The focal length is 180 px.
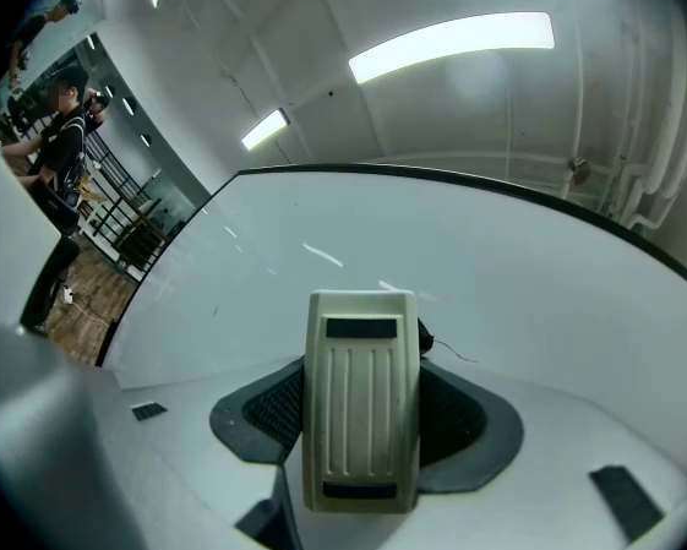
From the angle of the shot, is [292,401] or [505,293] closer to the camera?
[292,401]

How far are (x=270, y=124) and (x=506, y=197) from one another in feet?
8.598

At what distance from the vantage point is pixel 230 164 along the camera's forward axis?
3315mm

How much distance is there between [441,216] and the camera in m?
0.165

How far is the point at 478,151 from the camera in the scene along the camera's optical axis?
1381 mm

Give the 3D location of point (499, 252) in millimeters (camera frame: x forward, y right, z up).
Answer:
(126, 131, 18)

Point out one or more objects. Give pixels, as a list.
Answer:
- person (64, 121)

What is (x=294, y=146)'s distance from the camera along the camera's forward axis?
10.050ft

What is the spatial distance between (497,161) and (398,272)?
217.3 cm

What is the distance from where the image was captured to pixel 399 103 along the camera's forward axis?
4.969ft

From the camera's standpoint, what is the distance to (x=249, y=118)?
278.9 centimetres

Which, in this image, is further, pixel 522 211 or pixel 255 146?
pixel 255 146

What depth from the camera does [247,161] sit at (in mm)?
3423

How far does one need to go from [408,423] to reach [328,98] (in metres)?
3.139

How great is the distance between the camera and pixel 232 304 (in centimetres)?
19.5

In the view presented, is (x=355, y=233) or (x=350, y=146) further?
(x=350, y=146)

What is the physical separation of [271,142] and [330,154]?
1.512 metres

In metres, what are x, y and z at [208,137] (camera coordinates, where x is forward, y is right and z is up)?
(2.757, -2.739, 2.673)
